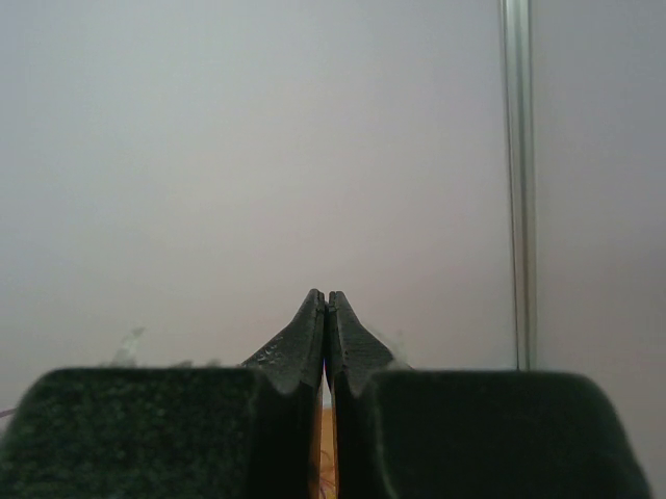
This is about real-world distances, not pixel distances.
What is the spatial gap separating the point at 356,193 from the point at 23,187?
1.833 feet

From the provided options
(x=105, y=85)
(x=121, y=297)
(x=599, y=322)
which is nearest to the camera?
(x=599, y=322)

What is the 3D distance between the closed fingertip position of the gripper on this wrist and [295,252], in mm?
592

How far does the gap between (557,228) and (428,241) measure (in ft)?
0.688

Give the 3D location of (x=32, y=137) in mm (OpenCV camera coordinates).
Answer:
(-471, -173, 633)

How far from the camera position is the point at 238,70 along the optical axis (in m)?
0.601

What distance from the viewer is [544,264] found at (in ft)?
2.237

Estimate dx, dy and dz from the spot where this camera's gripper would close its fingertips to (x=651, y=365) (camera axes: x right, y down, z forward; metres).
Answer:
(0.362, 0.112, 0.293)

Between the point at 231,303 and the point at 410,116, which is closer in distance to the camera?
the point at 410,116

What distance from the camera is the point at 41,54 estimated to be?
1.908 feet

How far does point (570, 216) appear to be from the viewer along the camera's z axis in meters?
0.563

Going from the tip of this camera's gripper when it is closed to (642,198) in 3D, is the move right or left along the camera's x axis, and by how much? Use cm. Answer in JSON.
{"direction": "right", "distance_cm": 33.1}

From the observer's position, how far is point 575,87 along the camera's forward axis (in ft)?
1.643

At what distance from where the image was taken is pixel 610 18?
431 millimetres

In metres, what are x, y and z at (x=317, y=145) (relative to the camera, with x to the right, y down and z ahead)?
(-0.020, -0.165, 0.654)

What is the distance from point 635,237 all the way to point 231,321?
2.165 ft

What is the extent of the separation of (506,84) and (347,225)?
0.336 m

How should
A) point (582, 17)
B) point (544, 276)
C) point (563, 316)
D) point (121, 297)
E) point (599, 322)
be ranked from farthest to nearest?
point (121, 297)
point (544, 276)
point (563, 316)
point (599, 322)
point (582, 17)

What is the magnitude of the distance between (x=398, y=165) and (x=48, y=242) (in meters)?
0.631

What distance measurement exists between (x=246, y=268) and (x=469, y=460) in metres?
0.738

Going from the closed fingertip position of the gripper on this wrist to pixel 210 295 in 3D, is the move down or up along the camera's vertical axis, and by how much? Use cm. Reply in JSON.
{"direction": "down", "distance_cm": 7.4}

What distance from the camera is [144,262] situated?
737 millimetres

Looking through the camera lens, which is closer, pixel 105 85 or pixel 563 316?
pixel 105 85

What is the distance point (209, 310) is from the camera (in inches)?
30.99

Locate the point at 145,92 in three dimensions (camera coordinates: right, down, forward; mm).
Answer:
(-280, -235, 608)

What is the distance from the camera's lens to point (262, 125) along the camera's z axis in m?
0.637

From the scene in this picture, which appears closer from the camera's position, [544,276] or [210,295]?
[544,276]
